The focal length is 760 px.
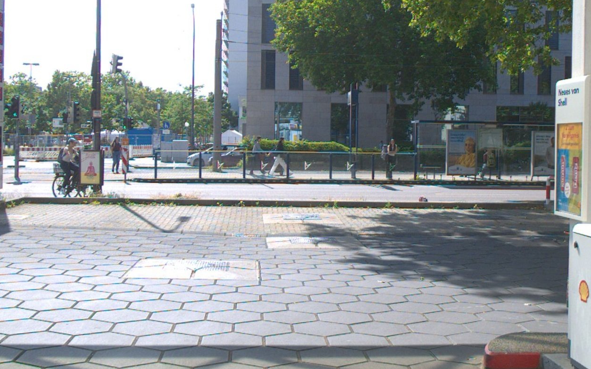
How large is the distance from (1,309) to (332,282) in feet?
11.5

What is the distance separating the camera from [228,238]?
13061 mm

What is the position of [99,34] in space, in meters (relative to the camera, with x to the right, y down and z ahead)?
(-5.35, -3.91, 20.77)

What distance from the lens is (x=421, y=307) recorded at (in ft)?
24.2

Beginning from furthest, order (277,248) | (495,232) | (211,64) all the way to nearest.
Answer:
(211,64), (495,232), (277,248)

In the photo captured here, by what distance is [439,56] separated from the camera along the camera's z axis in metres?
51.0

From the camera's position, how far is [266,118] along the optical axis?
2668 inches

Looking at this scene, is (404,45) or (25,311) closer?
(25,311)

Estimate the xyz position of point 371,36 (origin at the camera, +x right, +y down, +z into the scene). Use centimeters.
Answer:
(526, -975, 5238)

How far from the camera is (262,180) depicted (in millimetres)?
31096

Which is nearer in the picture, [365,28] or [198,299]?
[198,299]

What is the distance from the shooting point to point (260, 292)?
26.7ft

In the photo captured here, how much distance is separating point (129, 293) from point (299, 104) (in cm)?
6069

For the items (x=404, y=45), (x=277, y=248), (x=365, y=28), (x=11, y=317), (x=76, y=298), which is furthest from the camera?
(x=365, y=28)

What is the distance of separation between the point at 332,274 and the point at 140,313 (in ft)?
10.0

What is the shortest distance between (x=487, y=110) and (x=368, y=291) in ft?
206

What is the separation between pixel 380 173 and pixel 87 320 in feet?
102

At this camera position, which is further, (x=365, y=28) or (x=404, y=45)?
(x=365, y=28)

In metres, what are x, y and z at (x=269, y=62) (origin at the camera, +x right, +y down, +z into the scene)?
(-2.30, -10.35, 67.72)

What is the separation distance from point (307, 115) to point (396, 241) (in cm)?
5586

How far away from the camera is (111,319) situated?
6709mm

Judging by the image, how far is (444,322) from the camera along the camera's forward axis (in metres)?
6.88

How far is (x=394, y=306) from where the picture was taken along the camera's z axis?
751 cm
